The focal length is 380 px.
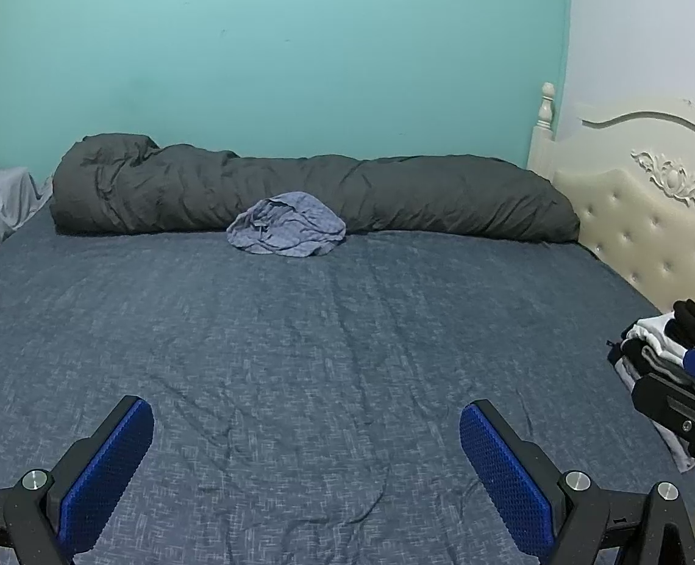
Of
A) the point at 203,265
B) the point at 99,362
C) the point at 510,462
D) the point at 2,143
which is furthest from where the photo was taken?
the point at 2,143

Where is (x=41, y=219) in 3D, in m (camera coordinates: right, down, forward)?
(-0.986, -0.212, 0.906)

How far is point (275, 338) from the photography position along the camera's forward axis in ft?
2.169

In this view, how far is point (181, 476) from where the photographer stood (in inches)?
15.58

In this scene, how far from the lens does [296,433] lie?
0.493 meters

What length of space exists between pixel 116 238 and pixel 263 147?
2.043ft

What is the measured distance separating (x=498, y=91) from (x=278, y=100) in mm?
877

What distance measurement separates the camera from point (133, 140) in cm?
99.0

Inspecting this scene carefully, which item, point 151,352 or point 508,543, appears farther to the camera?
point 151,352

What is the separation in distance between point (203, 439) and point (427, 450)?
1.039ft

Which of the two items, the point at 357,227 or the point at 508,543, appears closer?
the point at 508,543

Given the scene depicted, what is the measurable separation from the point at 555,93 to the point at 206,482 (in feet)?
5.776

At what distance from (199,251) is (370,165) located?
619 mm

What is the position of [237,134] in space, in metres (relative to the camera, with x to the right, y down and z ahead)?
(-0.380, -0.527, 1.212)

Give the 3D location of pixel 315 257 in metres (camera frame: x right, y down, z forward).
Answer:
(-0.081, -0.064, 0.946)

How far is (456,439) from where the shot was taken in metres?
0.520

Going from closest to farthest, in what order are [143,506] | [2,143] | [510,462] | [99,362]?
[510,462] → [143,506] → [99,362] → [2,143]

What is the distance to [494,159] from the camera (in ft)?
4.448

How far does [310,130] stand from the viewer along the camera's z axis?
1263mm

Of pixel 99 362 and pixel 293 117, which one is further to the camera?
pixel 293 117

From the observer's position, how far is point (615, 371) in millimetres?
671

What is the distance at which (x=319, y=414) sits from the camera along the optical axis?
0.530m

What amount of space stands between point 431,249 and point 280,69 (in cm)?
79.5
